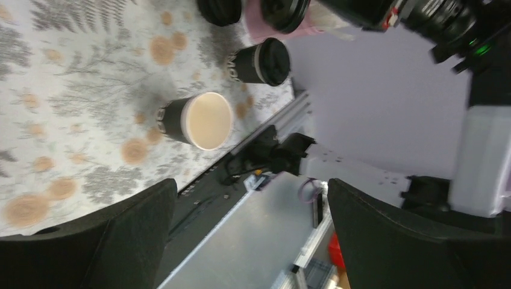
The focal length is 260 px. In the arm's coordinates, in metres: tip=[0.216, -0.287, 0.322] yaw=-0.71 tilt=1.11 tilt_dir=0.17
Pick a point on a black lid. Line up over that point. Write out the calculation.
Black lid: at (282, 12)
Going straight down, the gripper lands at: (68, 144)
Offset right in the image ≈ 0.139 m
Offset up in the image ≈ 0.151 m
Image right, in the arm's axes = (cos(yaw), sin(yaw)) = (cos(-0.71), sin(-0.71)) = (0.758, -0.652)
Image up, in the arm's axes = (-sin(yaw), cos(yaw)) = (0.652, 0.758)
Move = offset right × image right + offset up × image up = 0.139 × (0.758, -0.652) + 0.151 × (0.652, 0.758) = (0.204, 0.024) m
Target = tip + move = (0.216, -0.287) + (0.204, 0.024) = (0.420, -0.263) m
Distance to move = √(0.204² + 0.024²) = 0.205 m
Lined up already (within 0.02 m)? 0.205 ≥ 0.02, so no
